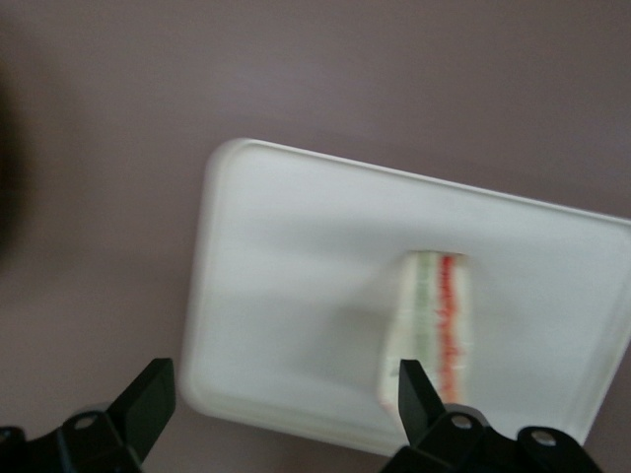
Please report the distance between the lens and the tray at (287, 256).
34.8 cm

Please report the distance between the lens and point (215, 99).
32.4 cm

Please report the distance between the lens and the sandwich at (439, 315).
32.0 cm

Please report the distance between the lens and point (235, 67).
31.6 cm

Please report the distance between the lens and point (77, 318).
38.1 cm

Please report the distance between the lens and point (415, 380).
12.8 cm

